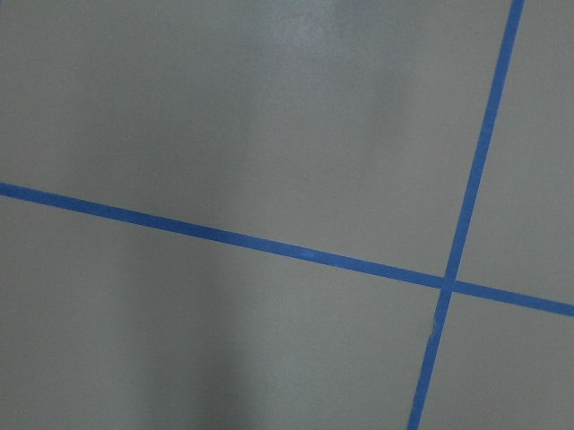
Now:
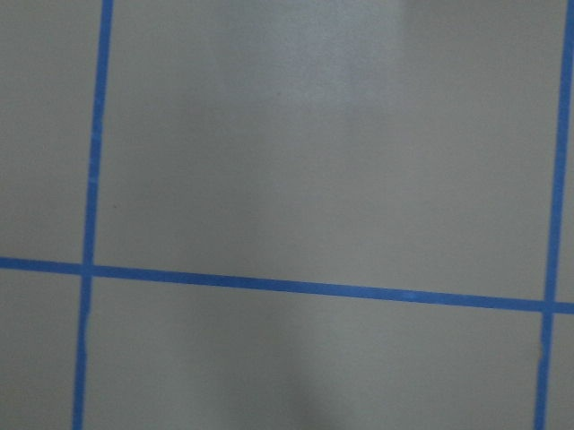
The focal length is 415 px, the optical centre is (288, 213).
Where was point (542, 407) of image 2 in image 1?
[425, 384]
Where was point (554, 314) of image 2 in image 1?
[452, 293]
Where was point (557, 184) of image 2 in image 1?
[478, 161]
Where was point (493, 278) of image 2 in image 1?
[397, 247]
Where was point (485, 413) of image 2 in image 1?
[367, 383]
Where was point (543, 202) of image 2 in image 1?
[460, 176]
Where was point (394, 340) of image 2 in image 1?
[285, 297]
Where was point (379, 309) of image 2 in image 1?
[275, 263]
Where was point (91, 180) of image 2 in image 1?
out of view
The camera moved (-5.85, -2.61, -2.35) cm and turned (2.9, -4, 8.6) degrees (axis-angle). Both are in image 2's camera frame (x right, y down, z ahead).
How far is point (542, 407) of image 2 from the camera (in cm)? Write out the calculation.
Match in image 1: (425, 384)
Lens distortion: small
With the camera's turn undone = (425, 384) rotated by (-2.9, 4, -8.6) degrees = (488, 388)
Parallax in x = 488 - 542 = -54 px
Pixels from centre = 488 - 288 = 200 px
Depth = (focal length * move right - pixels from centre * move ahead) / parallax = (415 * (-5.85) - 200 * (-2.35)) / (-54) = (-2427.75 - (-470)) / (-54) = -1957.75 / (-54) = 36.3 cm
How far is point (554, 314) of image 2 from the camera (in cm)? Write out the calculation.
Match in image 1: (452, 293)
Lens distortion: small
With the camera's turn undone = (452, 293) rotated by (-2.9, 4, -8.6) degrees = (501, 289)
Parallax in x = 501 - 554 = -53 px
Pixels from centre = 501 - 288 = 213 px
Depth = (focal length * move right - pixels from centre * move ahead) / parallax = (415 * (-5.85) - 213 * (-2.35)) / (-53) = (-2427.75 - (-500.55)) / (-53) = -1927.2 / (-53) = 36.4 cm
